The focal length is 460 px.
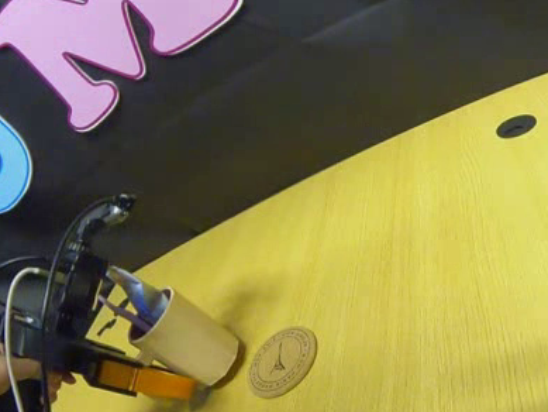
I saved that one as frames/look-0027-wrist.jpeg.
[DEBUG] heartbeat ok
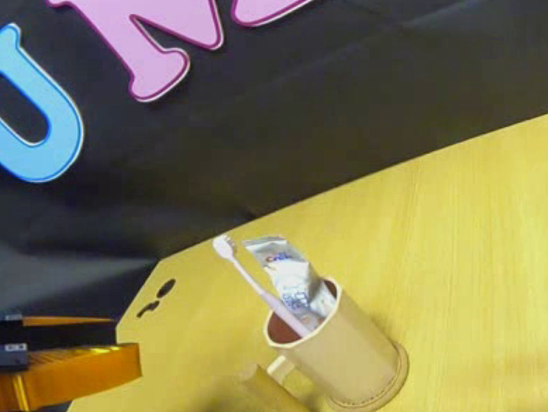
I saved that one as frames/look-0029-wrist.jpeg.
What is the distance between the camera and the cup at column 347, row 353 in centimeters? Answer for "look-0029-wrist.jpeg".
about 31.9 cm
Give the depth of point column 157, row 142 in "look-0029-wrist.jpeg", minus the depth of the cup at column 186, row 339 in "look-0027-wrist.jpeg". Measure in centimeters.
31.8 cm
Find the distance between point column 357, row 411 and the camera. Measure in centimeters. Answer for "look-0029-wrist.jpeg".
about 33.3 cm
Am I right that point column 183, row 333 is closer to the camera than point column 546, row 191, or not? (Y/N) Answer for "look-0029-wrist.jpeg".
N
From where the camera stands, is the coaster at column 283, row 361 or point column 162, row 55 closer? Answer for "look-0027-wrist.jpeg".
the coaster at column 283, row 361
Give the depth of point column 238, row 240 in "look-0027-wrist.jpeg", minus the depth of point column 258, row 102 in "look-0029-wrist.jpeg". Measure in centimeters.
9.9 cm
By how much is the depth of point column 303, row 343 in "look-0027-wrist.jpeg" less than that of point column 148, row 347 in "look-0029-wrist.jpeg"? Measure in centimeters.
33.7 cm
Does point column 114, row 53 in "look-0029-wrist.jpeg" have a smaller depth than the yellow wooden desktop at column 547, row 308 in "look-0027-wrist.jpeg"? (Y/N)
N
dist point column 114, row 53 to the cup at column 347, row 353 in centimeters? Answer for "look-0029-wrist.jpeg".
about 58.6 cm
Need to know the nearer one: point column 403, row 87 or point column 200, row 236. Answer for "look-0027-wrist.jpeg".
point column 403, row 87
